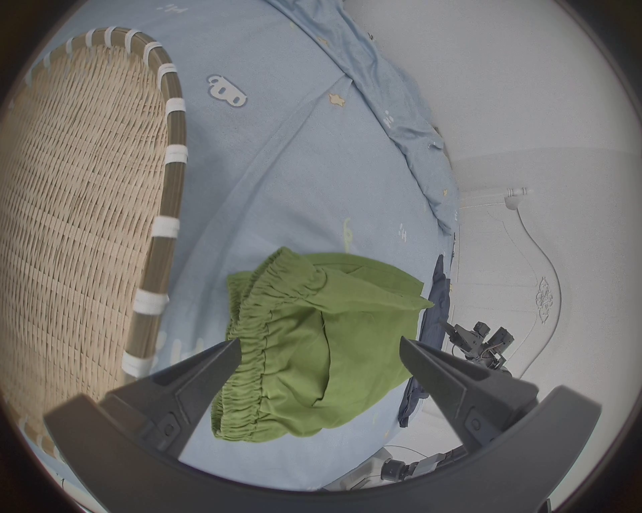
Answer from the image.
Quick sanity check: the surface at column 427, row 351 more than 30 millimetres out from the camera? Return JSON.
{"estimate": true}
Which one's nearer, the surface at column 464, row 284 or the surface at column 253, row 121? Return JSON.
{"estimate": "surface at column 253, row 121"}
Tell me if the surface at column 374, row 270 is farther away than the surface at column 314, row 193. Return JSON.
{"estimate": true}
